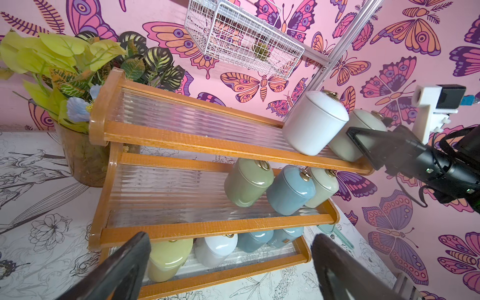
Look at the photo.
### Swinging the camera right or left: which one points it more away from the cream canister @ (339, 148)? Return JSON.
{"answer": "left"}

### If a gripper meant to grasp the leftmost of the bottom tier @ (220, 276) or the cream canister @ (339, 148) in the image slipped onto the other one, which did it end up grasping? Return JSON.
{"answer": "the cream canister"}

